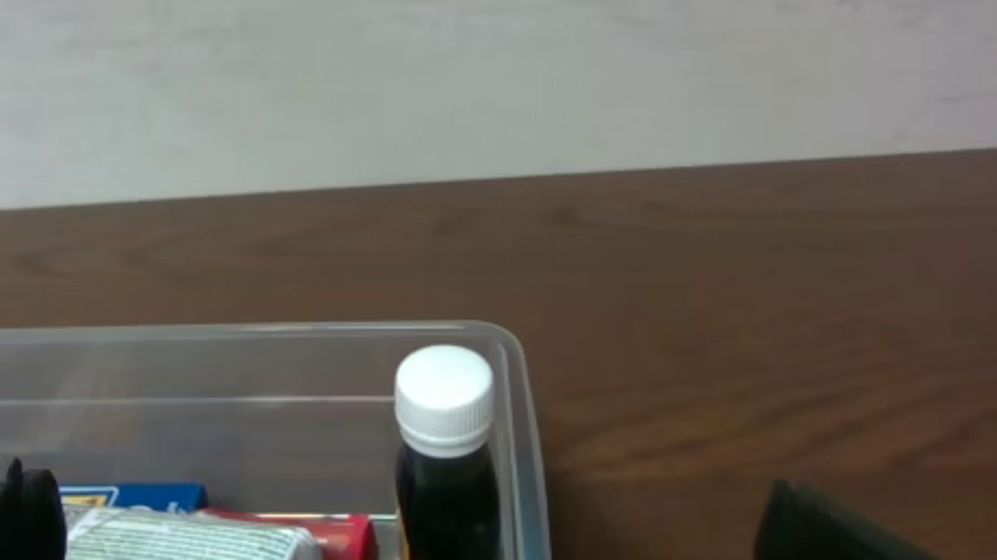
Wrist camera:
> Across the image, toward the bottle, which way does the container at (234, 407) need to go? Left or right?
right
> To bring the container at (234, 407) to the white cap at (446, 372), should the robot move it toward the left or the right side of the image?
right
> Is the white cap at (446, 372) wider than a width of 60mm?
nope
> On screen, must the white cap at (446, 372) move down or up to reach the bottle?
down
